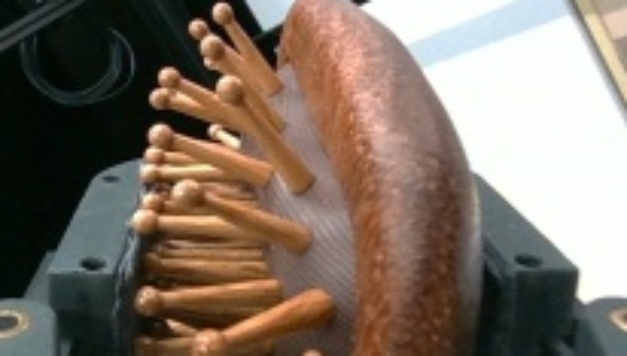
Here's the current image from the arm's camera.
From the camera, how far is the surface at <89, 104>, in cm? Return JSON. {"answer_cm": 151.2}
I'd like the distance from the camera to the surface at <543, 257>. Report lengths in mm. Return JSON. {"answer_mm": 86}
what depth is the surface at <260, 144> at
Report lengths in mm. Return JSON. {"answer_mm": 104}
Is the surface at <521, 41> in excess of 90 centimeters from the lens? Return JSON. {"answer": true}
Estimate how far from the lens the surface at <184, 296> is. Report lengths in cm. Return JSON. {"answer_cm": 8.7}
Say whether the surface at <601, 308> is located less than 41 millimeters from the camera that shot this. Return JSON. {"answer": false}
